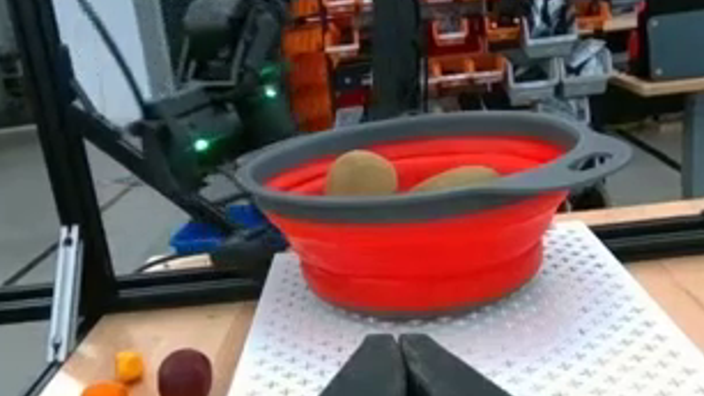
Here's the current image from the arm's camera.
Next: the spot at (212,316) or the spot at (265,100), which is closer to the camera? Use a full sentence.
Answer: Of the spot at (212,316) and the spot at (265,100), the one in front from the camera's view is the spot at (265,100).
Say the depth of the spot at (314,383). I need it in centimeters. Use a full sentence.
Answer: The distance from the camera to the spot at (314,383) comes out to 34.2 centimeters.
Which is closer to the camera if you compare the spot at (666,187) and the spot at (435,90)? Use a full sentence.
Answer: Of the two, the spot at (666,187) and the spot at (435,90), the one nearest the camera is the spot at (435,90).
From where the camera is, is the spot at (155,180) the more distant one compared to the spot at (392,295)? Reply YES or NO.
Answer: YES.
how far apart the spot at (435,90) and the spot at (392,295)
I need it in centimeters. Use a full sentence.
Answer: The actual distance between the spot at (435,90) and the spot at (392,295) is close to 220.2 centimeters.
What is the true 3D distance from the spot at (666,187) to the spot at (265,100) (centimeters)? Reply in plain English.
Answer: Straight-line distance, the spot at (666,187) to the spot at (265,100): 339.1 centimeters.
